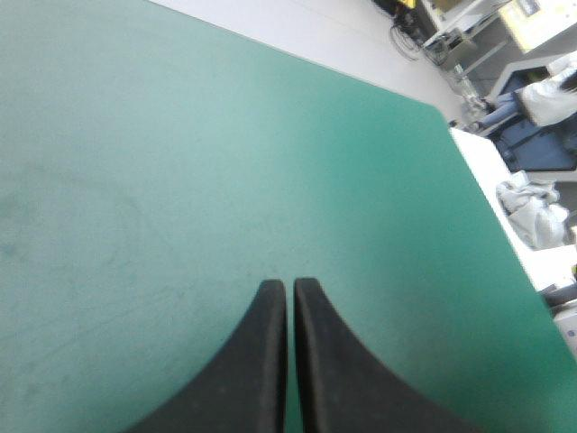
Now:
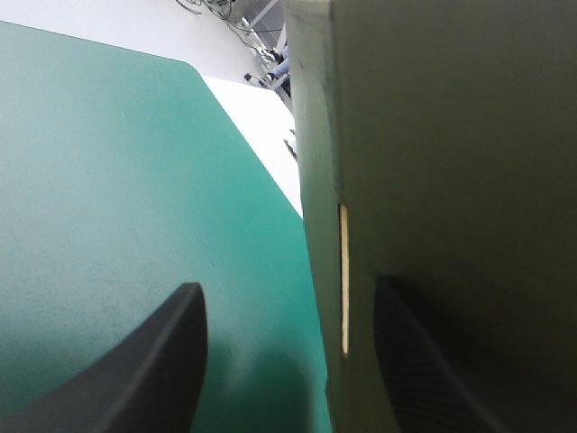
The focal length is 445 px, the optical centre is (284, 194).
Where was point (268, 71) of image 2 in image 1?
[475, 120]
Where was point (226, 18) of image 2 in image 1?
[440, 64]
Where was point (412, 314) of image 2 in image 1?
on the gripper
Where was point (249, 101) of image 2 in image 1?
[466, 147]
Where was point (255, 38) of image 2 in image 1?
[465, 86]
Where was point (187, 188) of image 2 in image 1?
[437, 215]
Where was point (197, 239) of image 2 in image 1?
[446, 260]
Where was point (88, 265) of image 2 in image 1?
[377, 257]
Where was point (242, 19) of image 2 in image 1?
[455, 67]
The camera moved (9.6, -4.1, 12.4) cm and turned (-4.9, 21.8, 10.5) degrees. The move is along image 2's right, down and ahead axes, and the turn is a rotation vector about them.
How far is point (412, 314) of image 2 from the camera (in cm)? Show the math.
Same point in image 1: it moves with the camera, so can't triangulate
Depth by eye: about 9.3 cm
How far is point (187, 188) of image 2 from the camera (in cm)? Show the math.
Same point in image 1: (437, 215)
Lens distortion: small
With the camera's turn undone = (437, 215) rotated by (4.9, -21.8, -10.5) degrees = (261, 165)
Disparity in x = 261 - 187 = 74 px
Pixels from centre = 261 - 284 = -23 px
Depth = (focal length * move right - pixels from centre * move ahead) / disparity = (445 * 9.6 - (-23) * 12.4) / 74 = (4272 - (-285.2)) / 74 = 4557.2 / 74 = 61.6 cm
